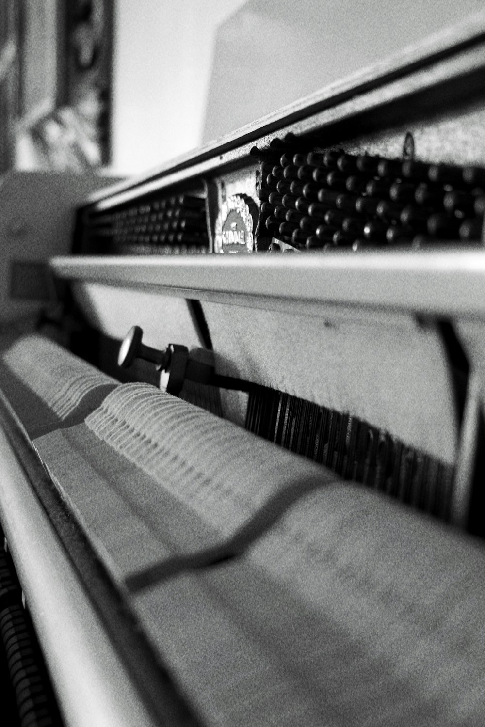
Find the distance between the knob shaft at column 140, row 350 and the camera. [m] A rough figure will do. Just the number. 1.07
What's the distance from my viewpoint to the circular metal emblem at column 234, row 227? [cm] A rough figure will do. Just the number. 103
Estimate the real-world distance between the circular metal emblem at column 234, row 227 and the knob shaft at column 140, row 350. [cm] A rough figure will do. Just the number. 16
